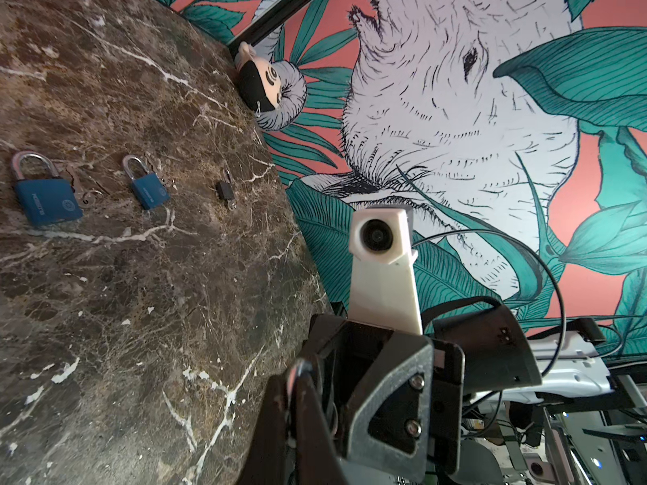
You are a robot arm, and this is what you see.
Please tell me whether the key near [301, 369] or the smaller blue padlock near [147, 189] is farther from the camera. The smaller blue padlock is more distant.
Work out how far the small black padlock near [225, 193] is from the key near [301, 369]. Round it. Around 16 inches, point to point.
I'm wondering how far the larger blue padlock near [45, 197] is from the smaller blue padlock near [147, 189]. Round it. It's about 4 inches.
How much distance separates the camera from the small black padlock near [225, 193]? Round it. The small black padlock near [225, 193] sits about 18 inches away.
